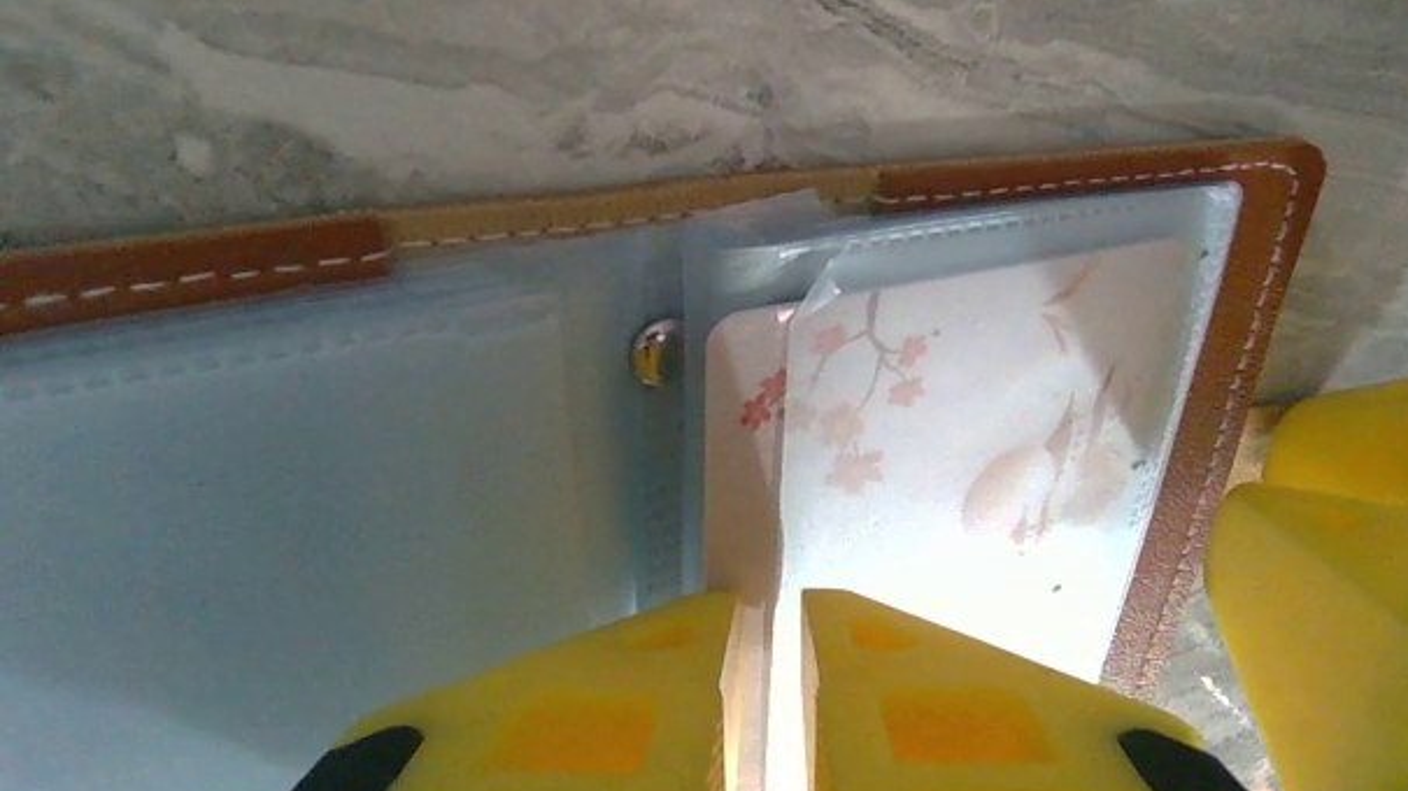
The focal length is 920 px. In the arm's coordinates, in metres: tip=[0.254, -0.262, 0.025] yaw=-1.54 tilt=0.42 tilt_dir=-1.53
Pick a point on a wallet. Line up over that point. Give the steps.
Wallet: pixel (350, 459)
Spot straight below the gripper: (764, 633)
Error right in the picture ≈ -0.034 m
Error up in the picture ≈ 0.028 m
Picture right, in the arm's axes = (cos(yaw), sin(yaw)) = (cos(-1.54), sin(-1.54)) = (0.031, -1.000)
Picture up, in the arm's axes = (-sin(yaw), cos(yaw)) = (1.000, 0.031)
Move = error right * picture right + error up * picture up = -0.034 * (0.031, -1.000) + 0.028 * (1.000, 0.031) = (0.027, 0.035) m
Target = tip + move = (0.254, -0.262) + (0.027, 0.035) = (0.281, -0.227) m
Distance to move = sqrt(0.027^2 + 0.035^2) = 0.044 m
Lined up to begin with (within 0.02 m)? 0.044 >= 0.02, so no
